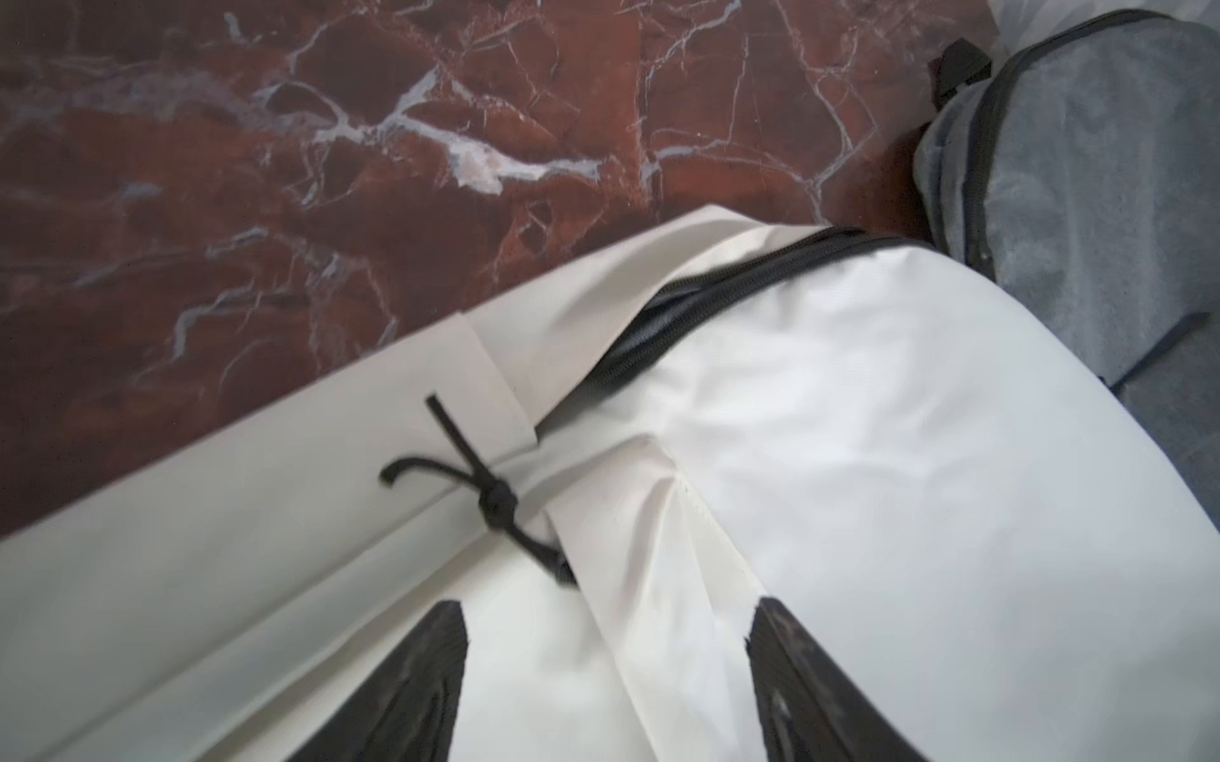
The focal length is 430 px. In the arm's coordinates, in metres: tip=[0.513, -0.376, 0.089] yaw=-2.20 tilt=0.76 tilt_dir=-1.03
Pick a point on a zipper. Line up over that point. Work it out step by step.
Zipper: at (989, 115)
Where the gripper would land: (541, 562)
Error right in the image ≈ 0.222 m
Error up in the image ≈ 0.205 m
Image right, in the arm's axes = (cos(yaw), sin(yaw)) = (cos(-2.20), sin(-2.20)) = (-0.589, -0.808)
Image up, in the arm's axes = (-sin(yaw), cos(yaw)) = (0.808, -0.589)
Move = error right × image right + error up × image up = 0.222 × (-0.589, -0.808) + 0.205 × (0.808, -0.589) = (0.035, -0.300) m
Target = tip + move = (0.513, -0.376) + (0.035, -0.300) = (0.548, -0.676) m
Distance to move = √(0.035² + (-0.300)²) = 0.302 m
Lined up already (within 0.02 m)? 0.302 ≥ 0.02, so no
